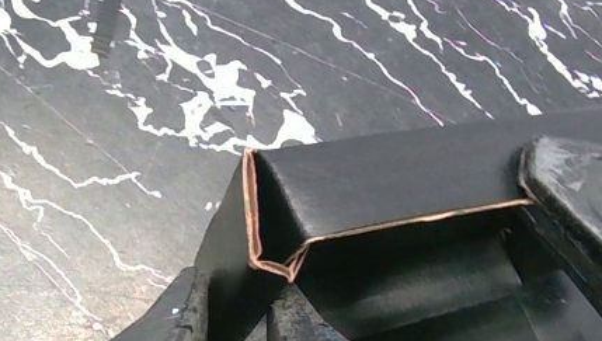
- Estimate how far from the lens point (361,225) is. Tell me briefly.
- The distance between the lens and point (361,225) is 0.120 m.
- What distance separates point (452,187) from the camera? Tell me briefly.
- The range from the camera to point (452,187) is 0.135 m.
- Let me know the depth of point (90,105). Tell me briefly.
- Looking through the camera, point (90,105) is about 0.202 m away.
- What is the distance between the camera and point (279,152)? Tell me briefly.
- The image puts point (279,152) at a depth of 0.127 m.
